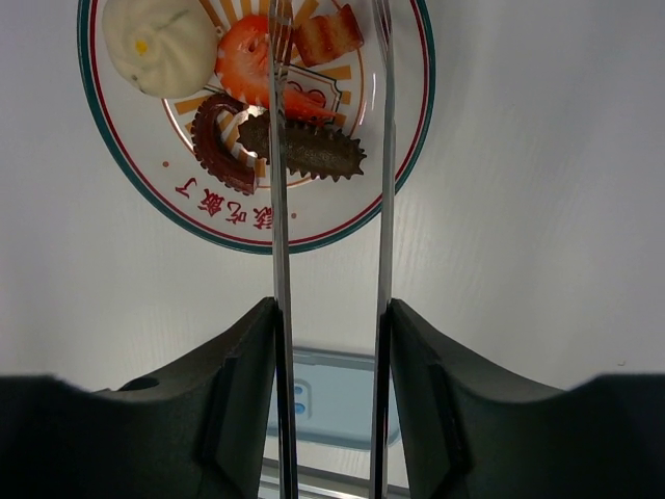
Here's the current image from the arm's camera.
Comparing the point at (593, 55) with the point at (504, 187), the object at greater depth is the point at (504, 187).
Between the point at (485, 371) and the point at (274, 47), the object deeper in the scene is the point at (274, 47).
The estimated distance from the point at (593, 55) to the point at (274, 47) is 16.8 centimeters.
From where the picture was taken, the point at (343, 230) is about 25.2 centimeters away.
Seen from the camera, the point at (216, 155) lies at a depth of 24.7 centimeters.
The camera is separated from the point at (185, 140) by 25.7 centimeters.
The estimated distance from the point at (343, 230) to the point at (185, 140) is 11.6 centimeters.
